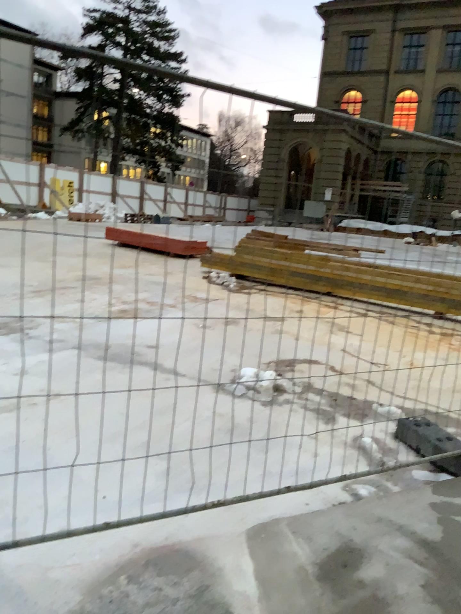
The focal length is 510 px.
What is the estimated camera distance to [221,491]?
8.50 feet

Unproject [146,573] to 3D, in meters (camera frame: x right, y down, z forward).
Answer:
(-0.34, 1.13, 2.11)

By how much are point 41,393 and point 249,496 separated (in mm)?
1824

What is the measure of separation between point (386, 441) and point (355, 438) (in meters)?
0.22

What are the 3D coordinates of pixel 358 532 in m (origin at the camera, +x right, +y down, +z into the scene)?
(0.62, 1.13, 2.47)

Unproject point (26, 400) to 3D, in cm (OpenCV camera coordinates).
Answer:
(-142, 70, 357)

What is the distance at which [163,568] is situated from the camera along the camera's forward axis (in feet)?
7.03

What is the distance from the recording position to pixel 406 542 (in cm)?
242

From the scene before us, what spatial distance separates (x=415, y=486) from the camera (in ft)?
9.71

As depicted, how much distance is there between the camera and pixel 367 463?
3221 mm

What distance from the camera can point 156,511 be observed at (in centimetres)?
241

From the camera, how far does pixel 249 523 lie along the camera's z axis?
2486 mm

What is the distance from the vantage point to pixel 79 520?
239 cm

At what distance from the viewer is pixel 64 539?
7.23 feet
